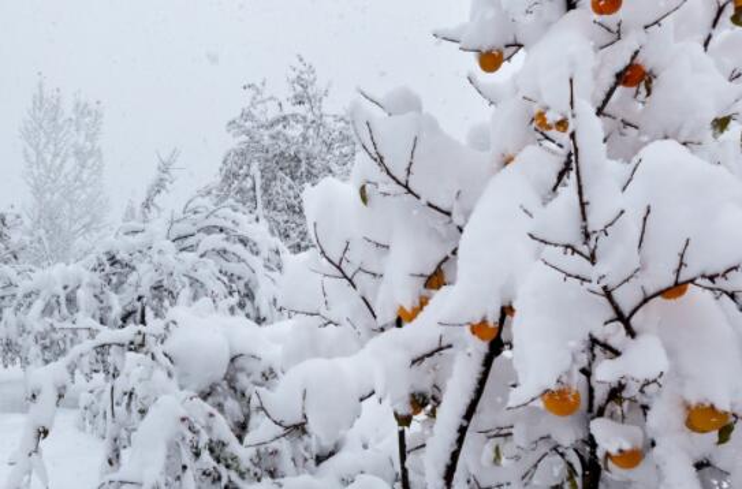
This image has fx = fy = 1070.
Depth estimate for the ripe persimmon fruit at <705, 418>, please.
Answer:
The picture puts the ripe persimmon fruit at <705, 418> at a depth of 1.76 m.
What's the physical length of the ripe persimmon fruit at <705, 418>?
Answer:
The longest measurement of the ripe persimmon fruit at <705, 418> is around 0.07 m.
